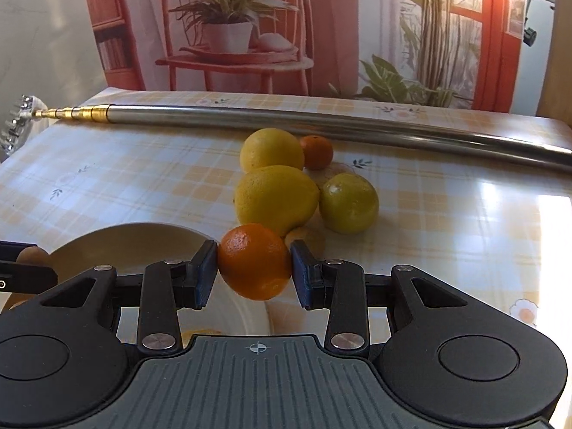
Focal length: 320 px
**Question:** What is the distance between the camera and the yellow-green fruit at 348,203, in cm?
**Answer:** Roughly 23.8 cm.

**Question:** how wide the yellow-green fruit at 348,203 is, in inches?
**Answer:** Roughly 1.9 in.

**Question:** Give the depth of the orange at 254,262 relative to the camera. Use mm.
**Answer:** Roughly 120 mm.

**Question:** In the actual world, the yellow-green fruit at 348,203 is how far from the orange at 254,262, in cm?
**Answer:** Roughly 13.9 cm.

